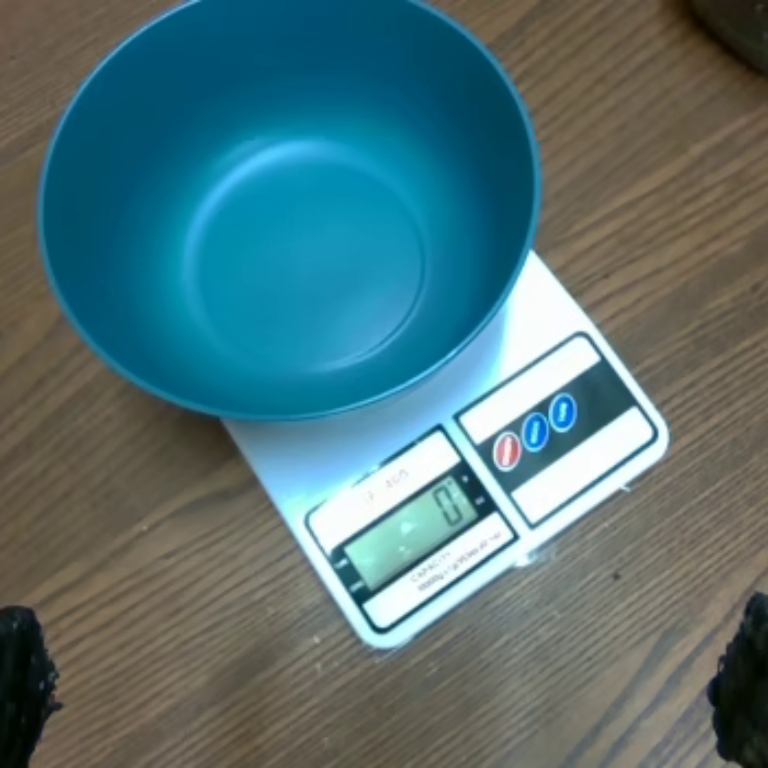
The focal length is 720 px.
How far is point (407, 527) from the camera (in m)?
0.286
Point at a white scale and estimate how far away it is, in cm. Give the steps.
Pixel: (426, 483)
Opposite edges: (298, 543), (606, 345)
Apparent size = √((606 - 298)² + (543 - 345)²) = 366 px
True size ≈ 15.2 cm
Depth = focal length × true size / apparent size = 720 × 15.2 / 366 = 29.9 cm
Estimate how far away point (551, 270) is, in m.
0.336
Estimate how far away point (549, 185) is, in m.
0.349
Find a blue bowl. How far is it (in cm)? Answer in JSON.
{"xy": [290, 189], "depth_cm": 30.7}
